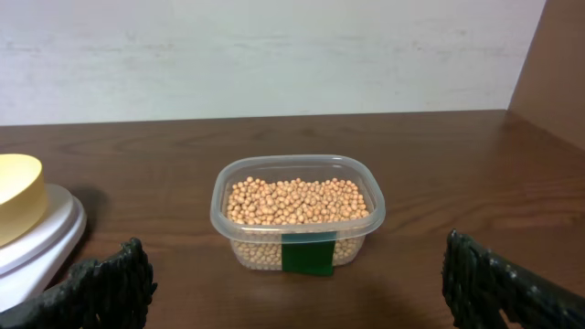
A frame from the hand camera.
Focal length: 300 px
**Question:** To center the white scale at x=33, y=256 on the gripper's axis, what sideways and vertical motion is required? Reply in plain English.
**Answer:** You'd move 23 centimeters to the left and 12 centimeters down.

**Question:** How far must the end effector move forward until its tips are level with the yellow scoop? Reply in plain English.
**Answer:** Around 15 centimeters to go.

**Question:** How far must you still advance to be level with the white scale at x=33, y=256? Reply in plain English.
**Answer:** About 13 centimeters.

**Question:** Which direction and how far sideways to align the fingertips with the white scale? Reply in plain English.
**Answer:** 23 centimeters to the left or so.

